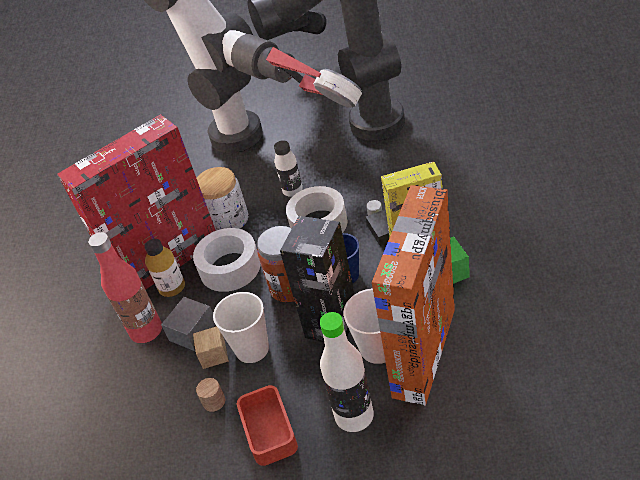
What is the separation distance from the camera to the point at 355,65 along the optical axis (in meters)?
1.495

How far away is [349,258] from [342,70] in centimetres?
46.7

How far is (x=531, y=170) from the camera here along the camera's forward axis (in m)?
1.478

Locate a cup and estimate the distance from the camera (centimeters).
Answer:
(239, 318), 127.3 centimeters

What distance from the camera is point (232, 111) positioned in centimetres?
162.0

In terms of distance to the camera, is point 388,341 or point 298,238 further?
point 298,238

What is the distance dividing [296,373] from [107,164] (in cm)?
45.9

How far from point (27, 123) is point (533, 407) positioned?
1395 millimetres

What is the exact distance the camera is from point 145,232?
1356 millimetres

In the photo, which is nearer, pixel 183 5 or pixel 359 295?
pixel 359 295

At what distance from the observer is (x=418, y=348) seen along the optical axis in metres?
1.053

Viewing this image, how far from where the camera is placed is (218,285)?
137.7 cm

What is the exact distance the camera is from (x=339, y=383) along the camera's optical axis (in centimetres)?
105.4

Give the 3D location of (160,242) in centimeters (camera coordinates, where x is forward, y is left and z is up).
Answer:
(134.0, 28.0, -0.4)

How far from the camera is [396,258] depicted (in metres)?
1.004

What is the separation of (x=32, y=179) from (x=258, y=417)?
87.4 cm

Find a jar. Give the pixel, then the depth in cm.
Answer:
[223, 198], 142.7 cm

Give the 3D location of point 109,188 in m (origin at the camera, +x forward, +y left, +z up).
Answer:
(1.261, 0.347, 0.085)
